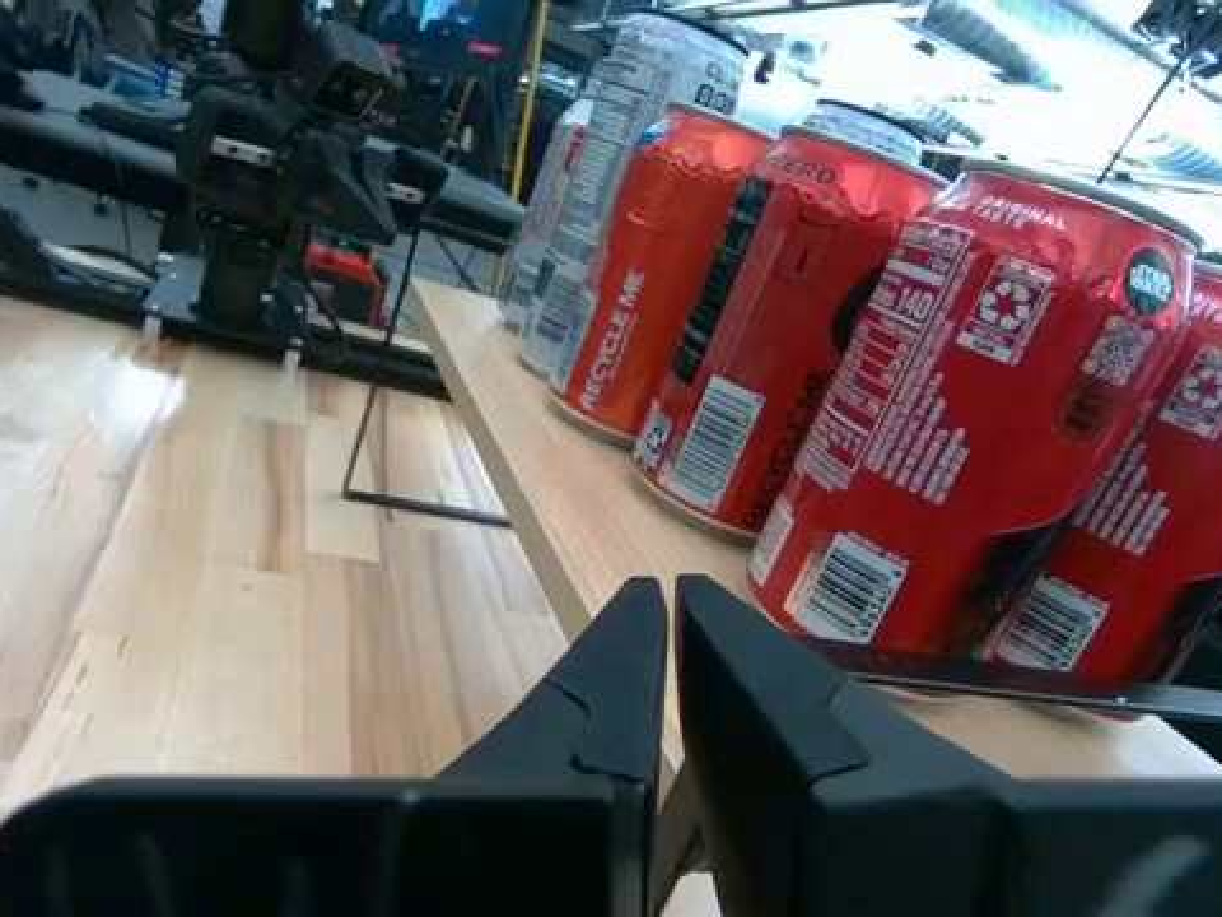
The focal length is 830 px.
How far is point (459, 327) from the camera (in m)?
0.408
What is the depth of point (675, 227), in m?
0.288
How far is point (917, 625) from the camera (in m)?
0.198
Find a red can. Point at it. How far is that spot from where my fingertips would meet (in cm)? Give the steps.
Where the fingertips would meet: pixel (681, 604), depth ≈ 10.9 cm
Red can: pixel (1024, 317), depth ≈ 17.3 cm
Ahead = object depth − fingertip depth = 17.3 − 10.9 = 6.4 cm
Right of the fingertips ≈ 7.8 cm
Down from the fingertips ≈ -4.9 cm
Straight-line distance = √(ahead² + right² + down²) = √(6.4² + 7.8² + (-4.9)²) = 11.2 cm
